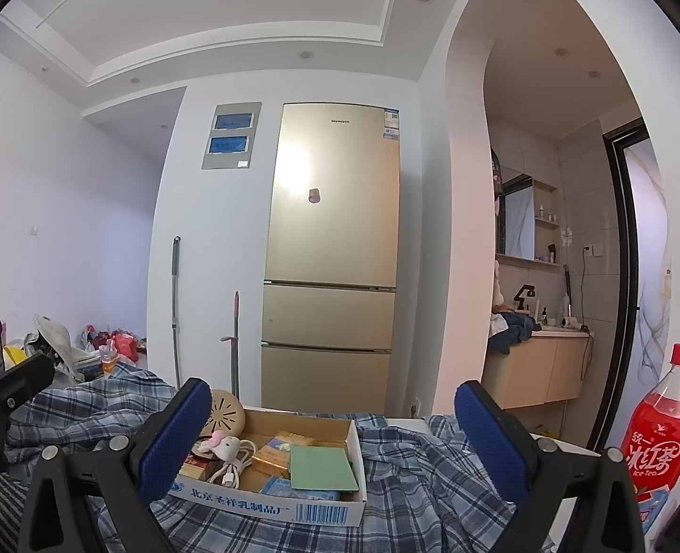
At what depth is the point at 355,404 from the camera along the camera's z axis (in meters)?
1.101

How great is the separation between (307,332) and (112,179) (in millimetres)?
2883

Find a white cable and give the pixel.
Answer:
(233,468)

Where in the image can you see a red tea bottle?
(663, 435)

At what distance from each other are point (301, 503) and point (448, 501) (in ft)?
0.525

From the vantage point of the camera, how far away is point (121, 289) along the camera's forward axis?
8.590 feet

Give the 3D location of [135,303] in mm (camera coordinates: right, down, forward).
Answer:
(-2451, 282, 2855)

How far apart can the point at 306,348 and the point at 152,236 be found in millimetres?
1312

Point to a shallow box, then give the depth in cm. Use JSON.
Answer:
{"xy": [284, 504], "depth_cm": 20.3}

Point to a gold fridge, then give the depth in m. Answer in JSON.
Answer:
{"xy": [332, 245], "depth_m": 1.124}

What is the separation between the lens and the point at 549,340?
1.190 metres

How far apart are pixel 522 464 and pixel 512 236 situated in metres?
2.109

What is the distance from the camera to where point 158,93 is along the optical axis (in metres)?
1.671

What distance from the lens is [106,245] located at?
2.344 meters

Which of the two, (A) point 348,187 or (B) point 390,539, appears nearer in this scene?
(B) point 390,539

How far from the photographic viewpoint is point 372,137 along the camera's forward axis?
114.3cm

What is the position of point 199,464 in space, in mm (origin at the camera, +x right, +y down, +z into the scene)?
(-156, 207, 246)

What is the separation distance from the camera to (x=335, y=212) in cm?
112.9

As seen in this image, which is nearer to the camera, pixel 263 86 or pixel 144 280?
pixel 263 86

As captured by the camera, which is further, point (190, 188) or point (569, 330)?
point (190, 188)

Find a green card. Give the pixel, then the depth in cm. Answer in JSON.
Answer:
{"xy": [323, 466], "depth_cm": 27.2}

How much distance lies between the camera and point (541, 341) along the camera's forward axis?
3.890 feet
